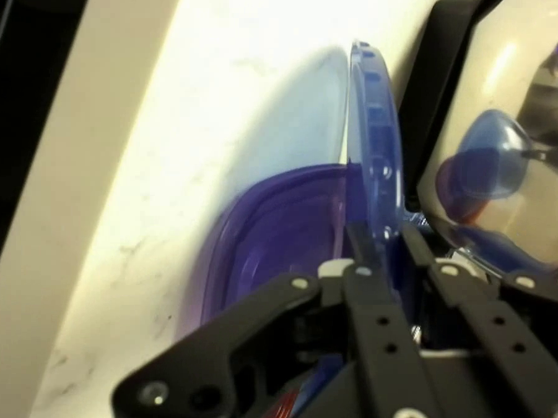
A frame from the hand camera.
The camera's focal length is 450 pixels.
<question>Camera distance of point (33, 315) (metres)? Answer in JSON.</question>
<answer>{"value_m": 0.165}</answer>
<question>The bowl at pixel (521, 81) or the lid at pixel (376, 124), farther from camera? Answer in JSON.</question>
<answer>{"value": "bowl"}</answer>
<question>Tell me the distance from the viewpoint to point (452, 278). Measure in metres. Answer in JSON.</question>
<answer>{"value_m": 0.123}</answer>
